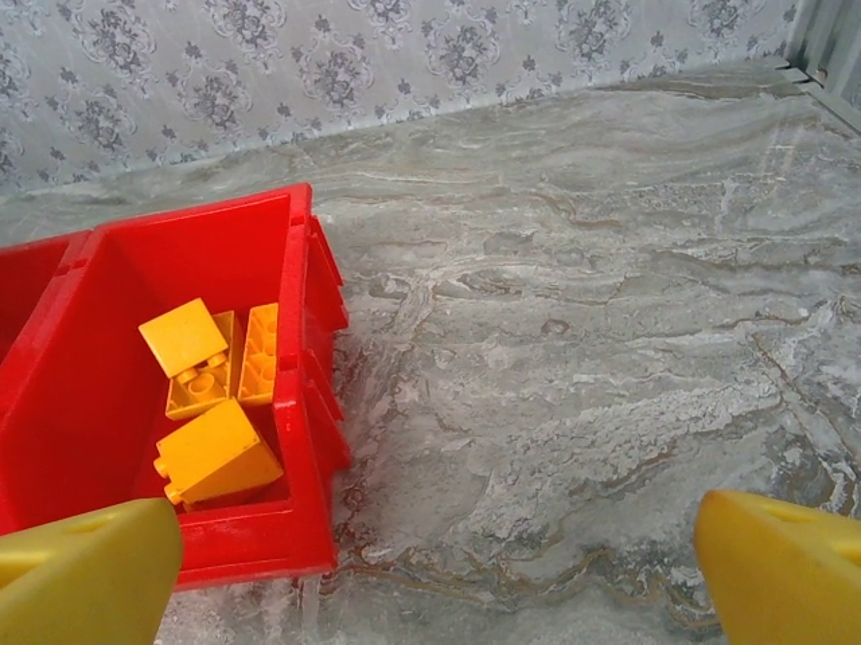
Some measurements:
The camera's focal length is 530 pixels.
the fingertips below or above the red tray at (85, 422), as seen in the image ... below
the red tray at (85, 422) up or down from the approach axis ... down
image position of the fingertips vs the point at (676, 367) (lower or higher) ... lower
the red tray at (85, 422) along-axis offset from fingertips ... 120 millimetres
